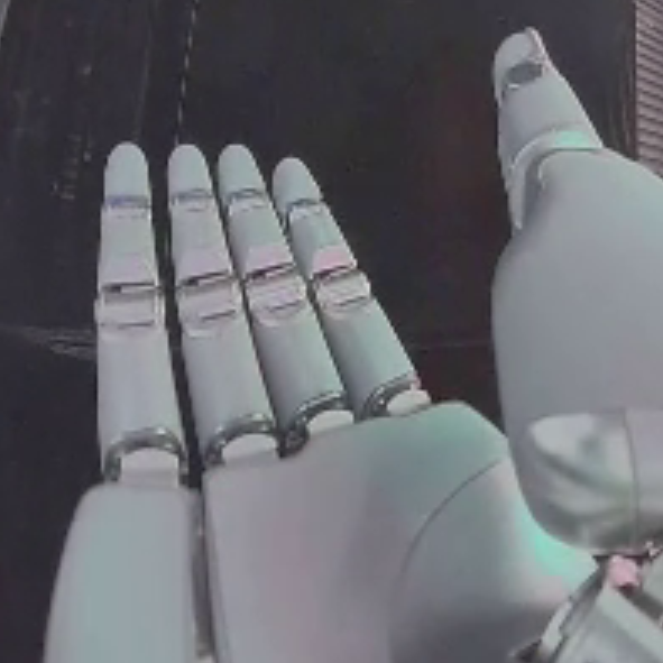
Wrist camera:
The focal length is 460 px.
How far away does the spot at <402, 75> sit from the point where this was shot (centimetres)?
Answer: 78.4 cm
Does the spot at <563, 28> fall at a range of less than 37 cm from the camera?
Answer: no
What's the distance to the spot at <270, 112> from the camera position (centimetres)?
Answer: 73.2 cm
Answer this for the image: the spot at <577, 52> closer to the camera than the spot at <109, 79>?
Answer: no
distance camera the spot at <217, 79>
Report lengths in centimetres.
Answer: 69.9 cm
What's the depth to the spot at <550, 28> (centimetres)?
Answer: 85.9 cm
